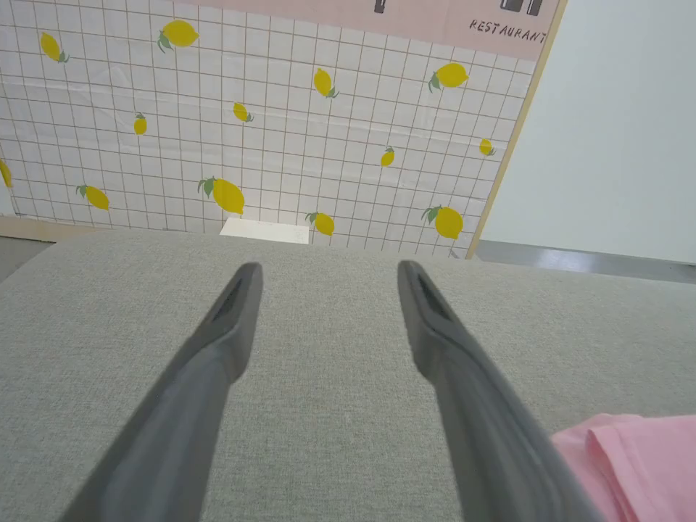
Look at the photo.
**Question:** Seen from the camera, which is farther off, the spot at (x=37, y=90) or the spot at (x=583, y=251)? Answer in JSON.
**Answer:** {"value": "spot at (x=583, y=251)"}

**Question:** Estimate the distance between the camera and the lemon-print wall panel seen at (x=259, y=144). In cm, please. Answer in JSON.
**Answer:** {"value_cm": 82}

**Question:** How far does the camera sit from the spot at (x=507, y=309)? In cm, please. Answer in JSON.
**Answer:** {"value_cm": 37}

